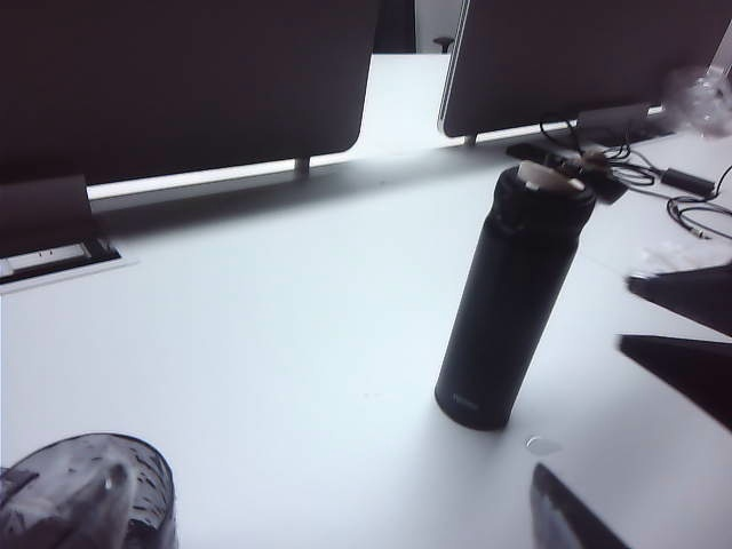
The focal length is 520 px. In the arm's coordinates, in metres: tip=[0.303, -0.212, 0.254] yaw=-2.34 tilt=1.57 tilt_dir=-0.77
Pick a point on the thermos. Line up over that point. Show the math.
Thermos: at (509, 310)
Going straight down, the gripper lands: below the picture
Gap right in the picture: about 0.111 m
Gap up in the picture: about 0.241 m
Picture right, in the arm's axes = (cos(yaw), sin(yaw)) = (cos(-2.34), sin(-2.34)) = (-0.696, -0.718)
Picture up, in the arm's axes = (-sin(yaw), cos(yaw)) = (0.718, -0.696)
Move = gap right * picture right + gap up * picture up = 0.111 * (-0.696, -0.718) + 0.241 * (0.718, -0.696) = (0.096, -0.247) m
Goal = tip + move = (0.303, -0.212) + (0.096, -0.247) = (0.399, -0.459) m
Length of the move = sqrt(0.096^2 + (-0.247)^2) = 0.265 m
Lined up to begin with (within 0.02 m)? 0.265 >= 0.02, so no
